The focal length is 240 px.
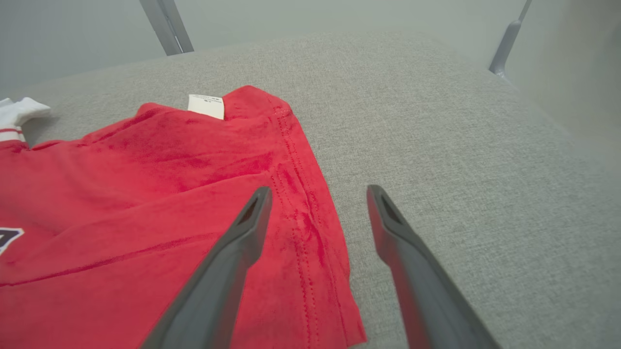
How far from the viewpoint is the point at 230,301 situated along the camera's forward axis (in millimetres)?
67

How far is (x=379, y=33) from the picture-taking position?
34.8 centimetres

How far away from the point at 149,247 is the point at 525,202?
0.243m

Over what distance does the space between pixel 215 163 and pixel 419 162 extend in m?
0.151

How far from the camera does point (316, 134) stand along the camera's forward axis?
0.663 ft

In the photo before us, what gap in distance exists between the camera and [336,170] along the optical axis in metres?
0.177

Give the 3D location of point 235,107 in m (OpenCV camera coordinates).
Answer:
(-0.063, -0.057, 0.203)

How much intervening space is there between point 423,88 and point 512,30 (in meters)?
0.829

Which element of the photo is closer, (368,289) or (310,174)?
(368,289)

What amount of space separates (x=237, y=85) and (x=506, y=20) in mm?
922

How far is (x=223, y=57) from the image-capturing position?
310 mm

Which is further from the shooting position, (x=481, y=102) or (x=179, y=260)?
(x=481, y=102)

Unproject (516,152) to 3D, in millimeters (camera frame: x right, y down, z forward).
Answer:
(167, -17, 187)

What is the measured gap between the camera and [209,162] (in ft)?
0.563

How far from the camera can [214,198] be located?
6.01 inches

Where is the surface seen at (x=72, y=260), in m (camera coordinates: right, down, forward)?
(-0.132, 0.048, 0.127)

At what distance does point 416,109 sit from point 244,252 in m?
0.208

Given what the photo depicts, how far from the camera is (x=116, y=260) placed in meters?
0.129

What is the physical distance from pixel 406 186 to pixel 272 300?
0.114m

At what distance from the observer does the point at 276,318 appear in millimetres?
115

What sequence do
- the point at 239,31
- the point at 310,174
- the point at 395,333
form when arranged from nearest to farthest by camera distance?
the point at 395,333 < the point at 310,174 < the point at 239,31

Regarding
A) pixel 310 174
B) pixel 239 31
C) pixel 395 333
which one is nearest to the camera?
pixel 395 333
